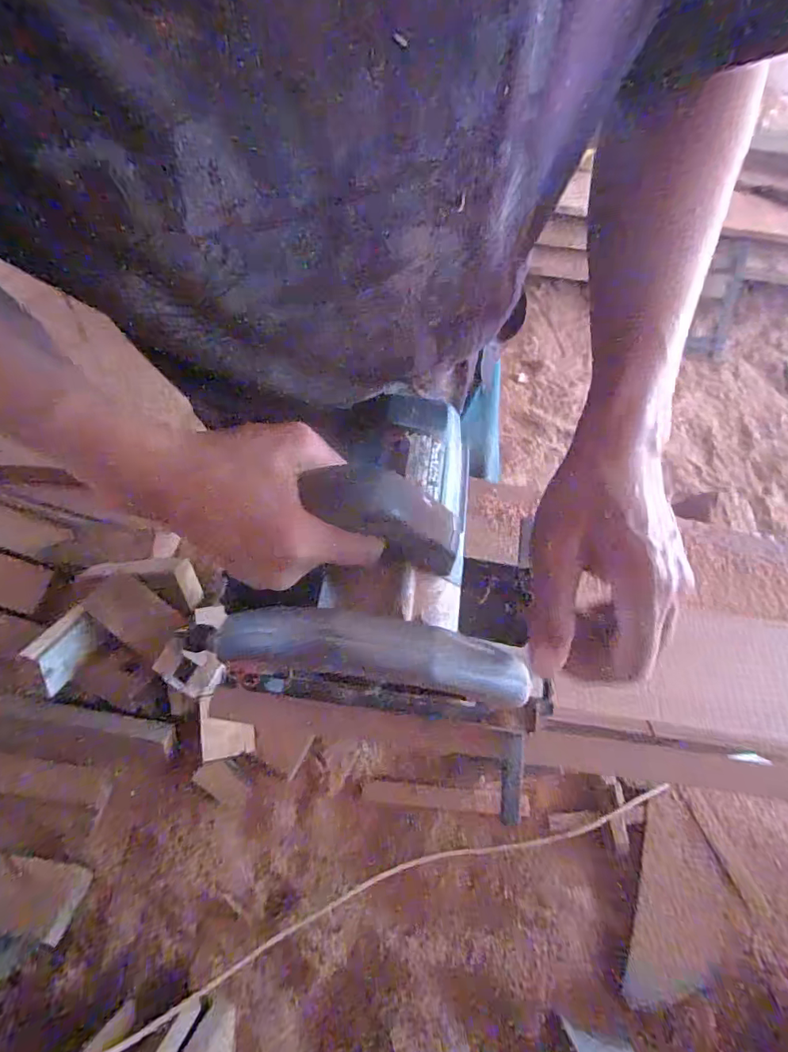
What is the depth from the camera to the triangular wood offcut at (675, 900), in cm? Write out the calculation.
Edges: (675, 791), (645, 1009)
Physical span parallel to the image plane ≈ 39.4 cm
Apparent span = √((675 − 645)² + (1009 − 791)²) = 220 px
Focal length ≈ 510 px
Depth = focal length × physical span ÷ apparent span = 510 × 39.4 ÷ 220 = 91.3 cm
